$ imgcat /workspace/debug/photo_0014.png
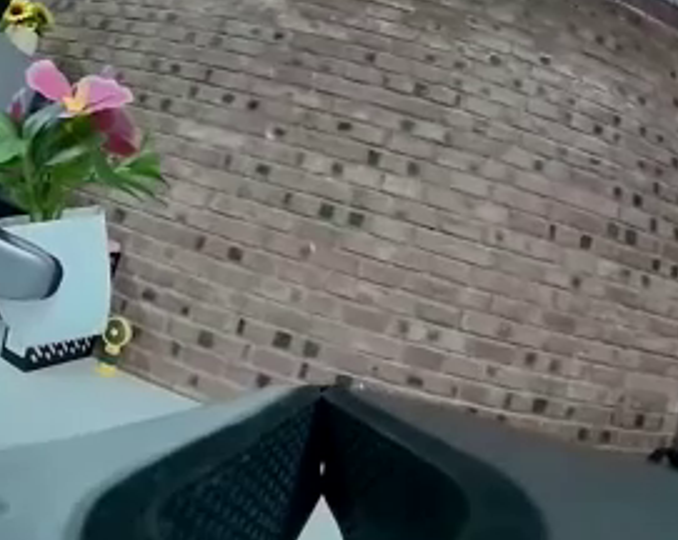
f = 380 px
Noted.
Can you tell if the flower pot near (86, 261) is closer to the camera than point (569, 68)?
yes
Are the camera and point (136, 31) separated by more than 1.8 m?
no
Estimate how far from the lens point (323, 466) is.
0.114 m.
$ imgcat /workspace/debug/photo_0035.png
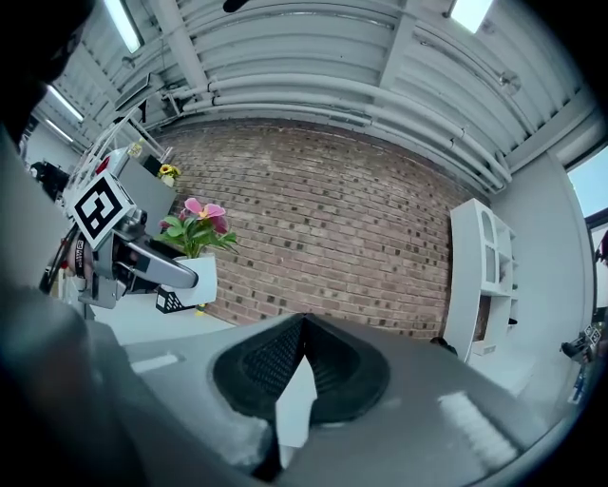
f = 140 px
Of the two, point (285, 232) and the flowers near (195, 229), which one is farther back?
point (285, 232)
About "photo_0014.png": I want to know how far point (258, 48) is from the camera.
Close to 0.979 m.
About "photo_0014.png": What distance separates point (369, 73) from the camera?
Approximately 0.986 m.
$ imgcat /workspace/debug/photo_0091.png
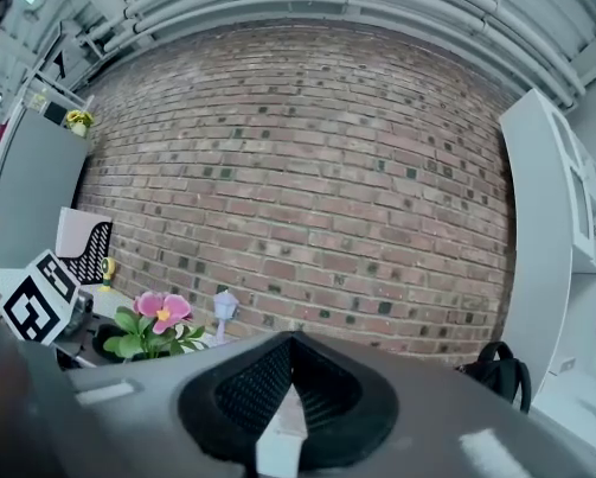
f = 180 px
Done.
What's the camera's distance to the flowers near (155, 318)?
Depth: 0.146 m.
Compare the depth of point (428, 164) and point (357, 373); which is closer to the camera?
Point (357, 373) is closer.
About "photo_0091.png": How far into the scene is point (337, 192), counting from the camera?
The depth is 0.576 m.
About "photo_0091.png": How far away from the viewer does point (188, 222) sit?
Point (188, 222) sits about 0.601 m away.
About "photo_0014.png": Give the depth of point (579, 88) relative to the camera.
Close to 1.003 m.
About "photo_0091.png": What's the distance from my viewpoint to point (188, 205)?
0.608 m.
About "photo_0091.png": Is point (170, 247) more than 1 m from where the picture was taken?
no
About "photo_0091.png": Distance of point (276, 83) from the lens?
Roughly 0.638 m.
